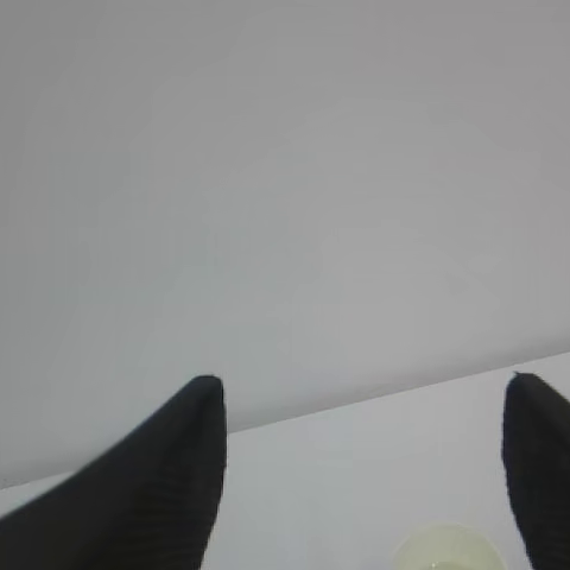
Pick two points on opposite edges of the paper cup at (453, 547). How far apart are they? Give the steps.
Real size: about 5.5 cm
Opposite edges: (401, 547), (493, 547)
Size in the image = 493 - 401 = 92 px
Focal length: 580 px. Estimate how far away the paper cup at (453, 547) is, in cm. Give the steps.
Depth = focal length * real size / size in the image = 580 * 5.5 / 92 = 34.7 cm
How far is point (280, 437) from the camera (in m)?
0.553
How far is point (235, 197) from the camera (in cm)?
48.8
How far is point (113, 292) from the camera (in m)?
0.506
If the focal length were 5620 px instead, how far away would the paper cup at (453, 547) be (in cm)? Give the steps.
Depth = focal length * real size / size in the image = 5620 * 5.5 / 92 = 336.0 cm
